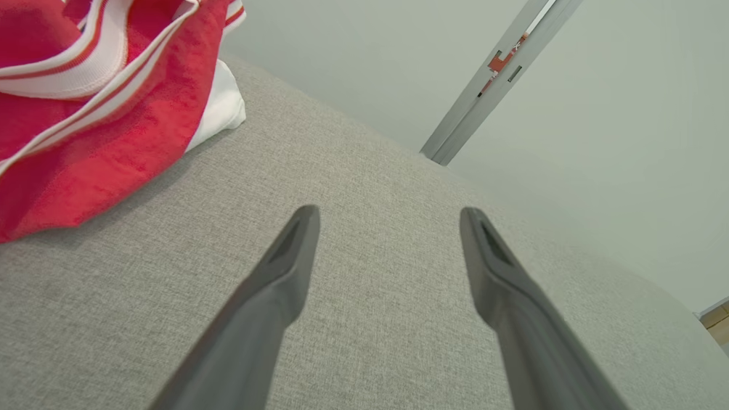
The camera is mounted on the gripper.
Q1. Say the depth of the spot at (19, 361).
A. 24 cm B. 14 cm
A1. B. 14 cm

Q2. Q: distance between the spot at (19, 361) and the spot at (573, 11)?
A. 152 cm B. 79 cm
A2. B. 79 cm

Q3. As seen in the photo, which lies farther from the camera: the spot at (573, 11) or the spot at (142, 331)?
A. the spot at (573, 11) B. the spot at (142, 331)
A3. A. the spot at (573, 11)

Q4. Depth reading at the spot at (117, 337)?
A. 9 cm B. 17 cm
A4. B. 17 cm

